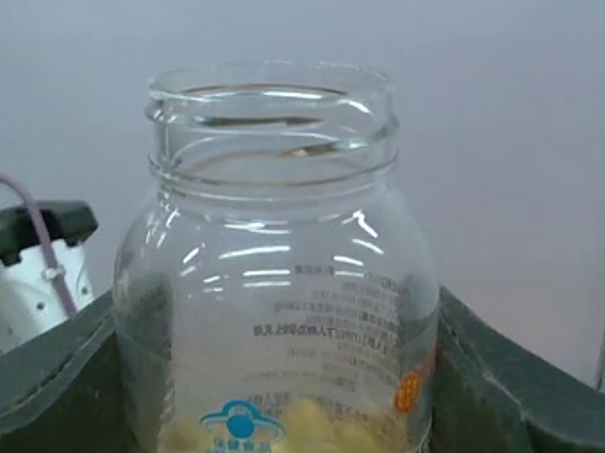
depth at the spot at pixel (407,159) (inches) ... 36
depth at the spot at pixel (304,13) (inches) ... 33
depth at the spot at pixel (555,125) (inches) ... 36
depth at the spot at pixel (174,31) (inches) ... 32
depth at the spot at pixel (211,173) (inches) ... 4
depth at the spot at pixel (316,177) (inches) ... 4
